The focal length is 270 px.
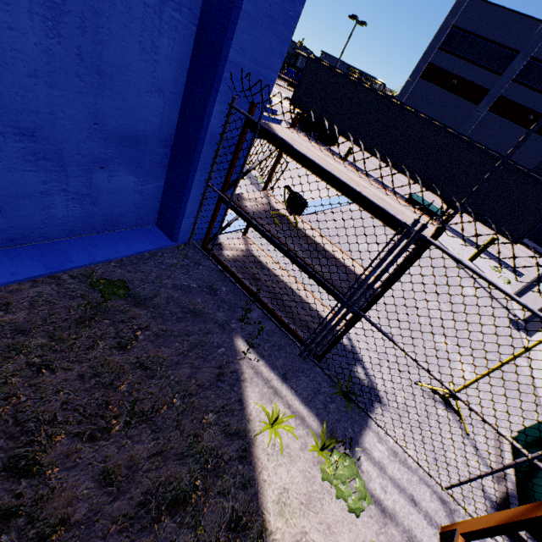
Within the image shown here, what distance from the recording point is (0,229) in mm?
2816

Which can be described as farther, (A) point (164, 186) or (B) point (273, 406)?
(A) point (164, 186)

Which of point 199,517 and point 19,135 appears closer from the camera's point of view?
point 199,517

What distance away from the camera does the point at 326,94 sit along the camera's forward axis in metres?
16.4

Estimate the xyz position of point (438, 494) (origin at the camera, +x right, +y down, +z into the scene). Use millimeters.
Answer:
(1868, 2493, 3027)

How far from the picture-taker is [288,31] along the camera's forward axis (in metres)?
3.19

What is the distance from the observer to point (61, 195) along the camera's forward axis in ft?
9.95

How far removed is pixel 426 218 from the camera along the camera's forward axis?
331 centimetres

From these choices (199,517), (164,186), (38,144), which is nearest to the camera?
(199,517)

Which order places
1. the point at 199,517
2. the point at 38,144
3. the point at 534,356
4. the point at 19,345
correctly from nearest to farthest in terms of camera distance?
the point at 199,517 < the point at 19,345 < the point at 38,144 < the point at 534,356

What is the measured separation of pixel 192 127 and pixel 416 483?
4.88 meters

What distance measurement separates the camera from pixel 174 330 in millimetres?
3152

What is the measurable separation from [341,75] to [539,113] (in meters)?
24.0

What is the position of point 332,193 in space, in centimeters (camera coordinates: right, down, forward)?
(231, -292, 1020)

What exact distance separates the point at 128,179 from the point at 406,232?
3.36 m

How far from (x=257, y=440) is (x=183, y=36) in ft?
13.9

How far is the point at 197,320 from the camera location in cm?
340

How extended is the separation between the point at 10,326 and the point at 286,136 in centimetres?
351

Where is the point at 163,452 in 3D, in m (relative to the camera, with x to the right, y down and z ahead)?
(-0.90, 1.52, 2.26)

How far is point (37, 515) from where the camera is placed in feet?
5.74

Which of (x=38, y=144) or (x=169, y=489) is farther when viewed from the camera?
(x=38, y=144)

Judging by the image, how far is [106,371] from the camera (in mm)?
2537

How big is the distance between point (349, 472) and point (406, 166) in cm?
1617
